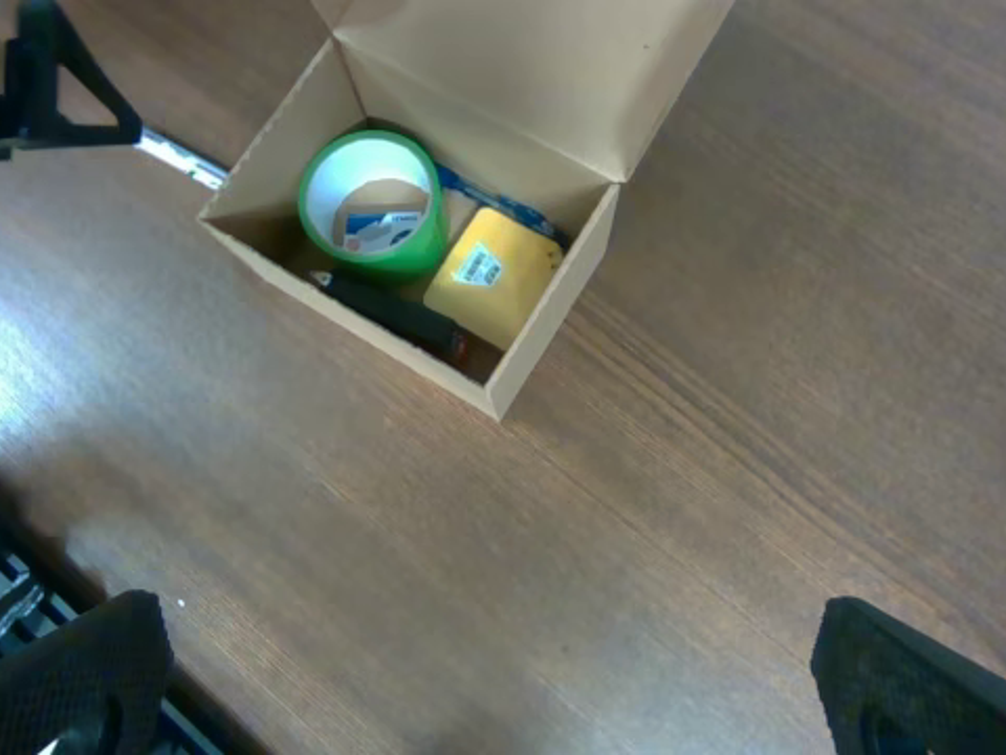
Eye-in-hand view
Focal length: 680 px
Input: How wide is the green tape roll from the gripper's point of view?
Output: 9.2 centimeters.
